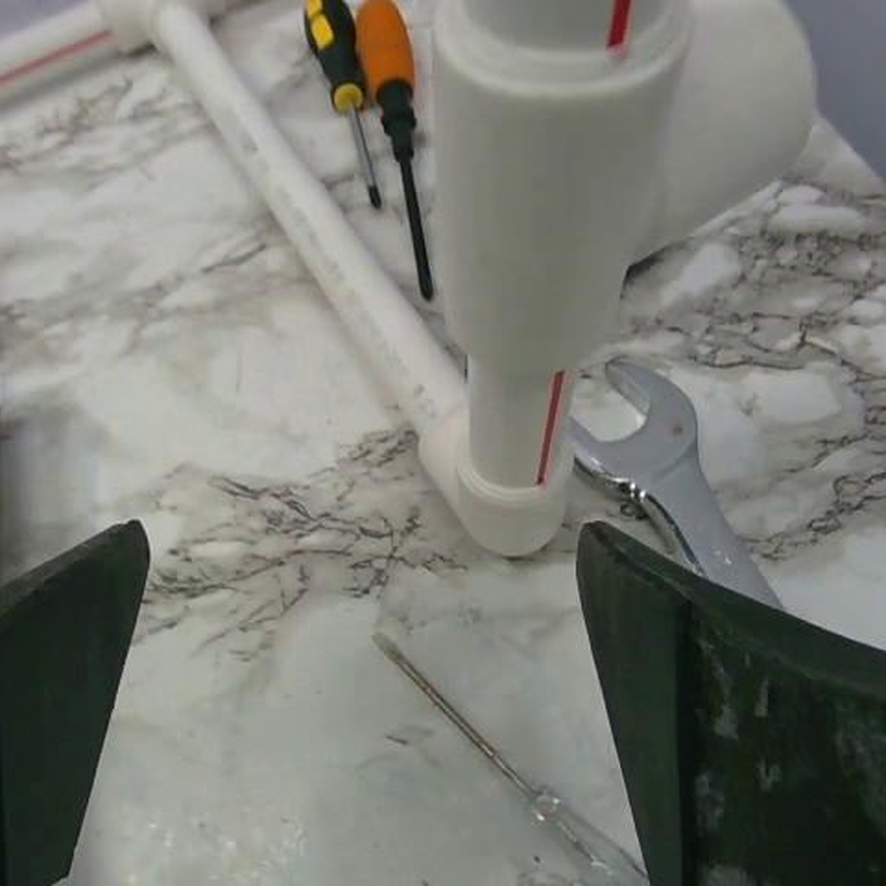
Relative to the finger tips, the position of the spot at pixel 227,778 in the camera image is lower.
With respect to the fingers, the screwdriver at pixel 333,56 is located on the left.
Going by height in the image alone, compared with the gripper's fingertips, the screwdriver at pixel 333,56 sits higher.
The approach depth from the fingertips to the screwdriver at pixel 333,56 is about 301 mm.
